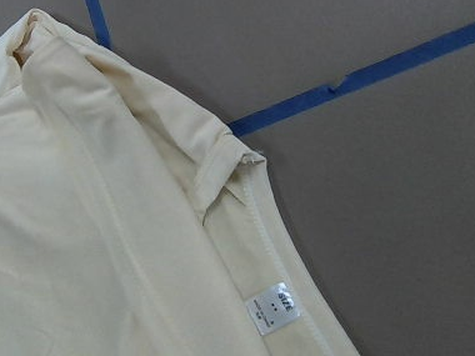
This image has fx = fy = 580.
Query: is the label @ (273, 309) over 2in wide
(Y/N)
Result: N
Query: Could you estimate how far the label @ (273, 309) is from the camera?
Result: ~31.4cm
